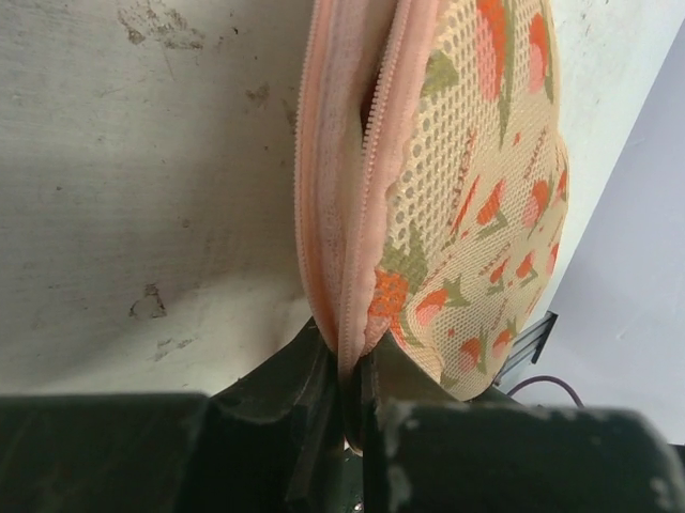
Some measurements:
The distance between the camera and pixel <487, 134> comes out to 154 mm.
Taking pixel <346, 91> as the reference, pixel <136, 174> is farther away by 31 mm.
The depth of pixel <95, 190> is 120 mm.
As for pixel <672, 342> and pixel <192, 368>, the farther away is pixel <672, 342>.
The vector from pixel <136, 174> to pixel <192, 368> has a length of 78 mm.
